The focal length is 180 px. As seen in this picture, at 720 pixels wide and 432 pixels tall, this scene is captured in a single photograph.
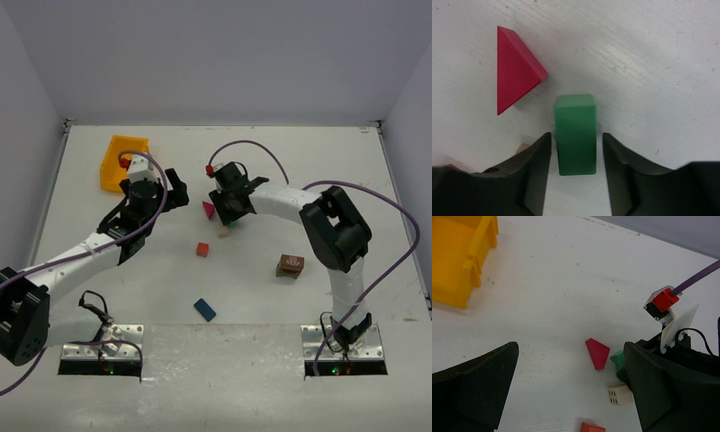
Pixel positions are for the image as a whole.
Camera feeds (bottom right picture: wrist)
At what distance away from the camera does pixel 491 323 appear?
29.0 cm

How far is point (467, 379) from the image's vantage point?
0.08 meters

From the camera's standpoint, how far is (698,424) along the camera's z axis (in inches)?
2.40

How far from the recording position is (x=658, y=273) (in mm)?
481

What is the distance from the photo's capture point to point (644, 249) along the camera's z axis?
492mm

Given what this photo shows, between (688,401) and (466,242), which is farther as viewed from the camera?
(466,242)

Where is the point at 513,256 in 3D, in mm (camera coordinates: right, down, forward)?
(-129, -135, 342)

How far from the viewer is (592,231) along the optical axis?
0.44 meters

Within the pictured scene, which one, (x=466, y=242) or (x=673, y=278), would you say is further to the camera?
(x=673, y=278)

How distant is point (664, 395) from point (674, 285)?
494 millimetres

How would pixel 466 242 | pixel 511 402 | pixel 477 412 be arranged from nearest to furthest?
pixel 477 412 → pixel 511 402 → pixel 466 242

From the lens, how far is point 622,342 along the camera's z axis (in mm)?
372

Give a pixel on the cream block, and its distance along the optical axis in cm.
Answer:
[620, 394], 30.3 cm

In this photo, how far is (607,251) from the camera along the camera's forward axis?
0.44 m

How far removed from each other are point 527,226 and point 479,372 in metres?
0.37

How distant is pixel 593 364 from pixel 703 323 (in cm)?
37.1

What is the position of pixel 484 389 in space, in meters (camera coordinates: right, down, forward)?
(-0.054, 0.037, 0.099)

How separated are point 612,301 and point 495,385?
0.33 metres
